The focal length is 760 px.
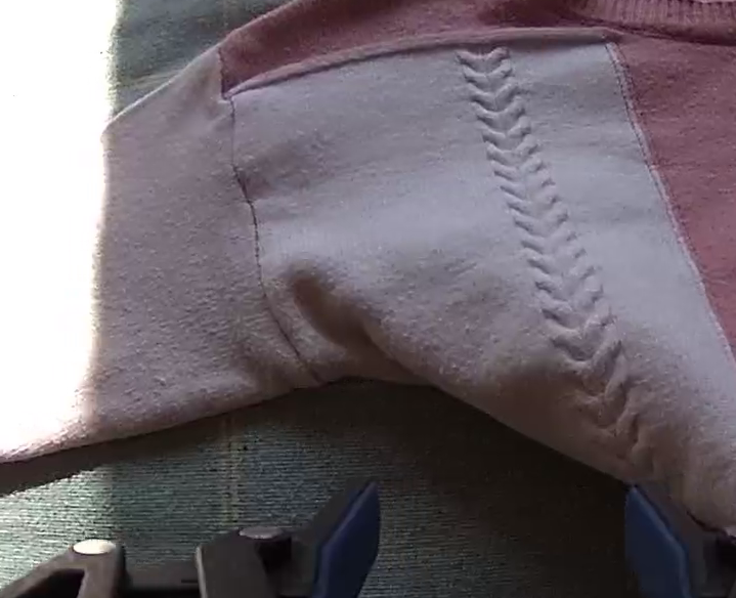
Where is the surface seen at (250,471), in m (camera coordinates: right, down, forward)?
(-0.044, 0.063, 0.275)

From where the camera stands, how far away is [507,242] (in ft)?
0.85

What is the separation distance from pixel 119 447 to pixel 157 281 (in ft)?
0.22

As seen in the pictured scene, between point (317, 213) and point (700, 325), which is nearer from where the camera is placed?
point (700, 325)

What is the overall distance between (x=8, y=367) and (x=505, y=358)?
0.681 ft

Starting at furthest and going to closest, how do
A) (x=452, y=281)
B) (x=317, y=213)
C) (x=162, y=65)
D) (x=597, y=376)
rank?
1. (x=162, y=65)
2. (x=317, y=213)
3. (x=452, y=281)
4. (x=597, y=376)

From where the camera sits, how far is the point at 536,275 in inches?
9.70

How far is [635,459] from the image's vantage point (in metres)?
0.21

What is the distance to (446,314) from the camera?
252 millimetres

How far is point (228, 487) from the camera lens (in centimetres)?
27.4

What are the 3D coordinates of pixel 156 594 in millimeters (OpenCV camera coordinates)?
(-29, 38, 93)

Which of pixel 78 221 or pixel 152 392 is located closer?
pixel 152 392

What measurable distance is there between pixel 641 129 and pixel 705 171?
33 mm

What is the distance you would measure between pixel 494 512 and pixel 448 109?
16.3cm

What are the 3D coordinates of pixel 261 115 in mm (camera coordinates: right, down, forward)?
(-46, -76, 310)

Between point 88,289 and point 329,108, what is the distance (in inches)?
4.94

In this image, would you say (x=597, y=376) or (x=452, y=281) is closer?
(x=597, y=376)

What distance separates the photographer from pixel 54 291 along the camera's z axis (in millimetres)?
311

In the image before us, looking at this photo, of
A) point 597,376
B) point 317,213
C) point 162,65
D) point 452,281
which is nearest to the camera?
point 597,376

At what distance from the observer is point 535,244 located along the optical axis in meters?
0.26

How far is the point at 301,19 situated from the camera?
0.33 meters

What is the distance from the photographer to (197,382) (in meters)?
0.28

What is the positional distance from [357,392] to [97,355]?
4.23 inches
